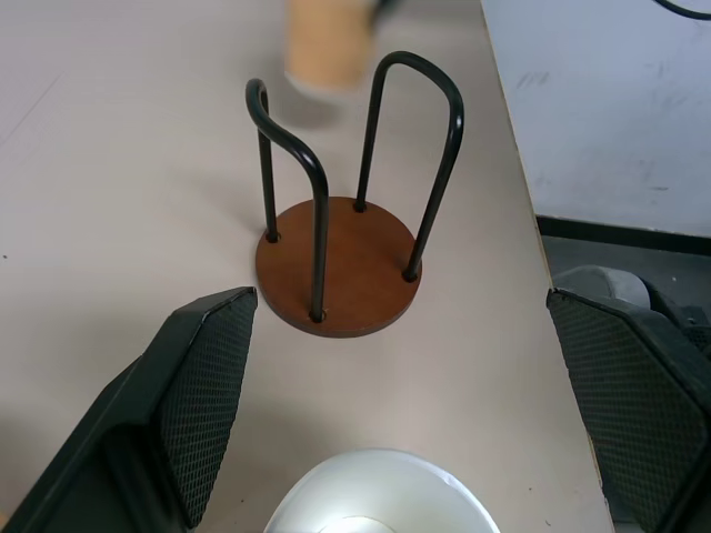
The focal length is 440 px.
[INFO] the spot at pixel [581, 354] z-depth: 9.0 centimetres
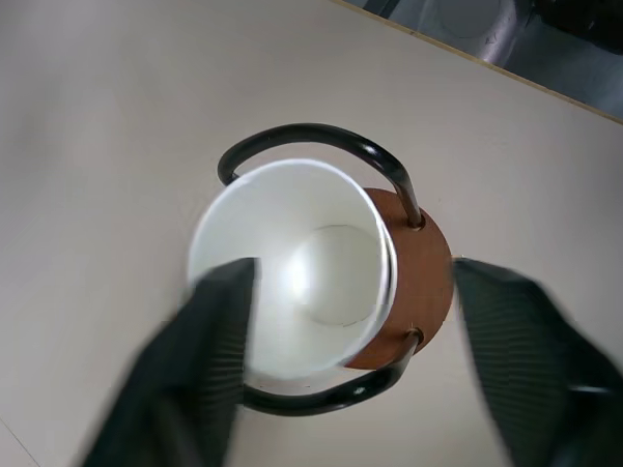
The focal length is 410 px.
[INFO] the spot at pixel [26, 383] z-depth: 30.6 centimetres
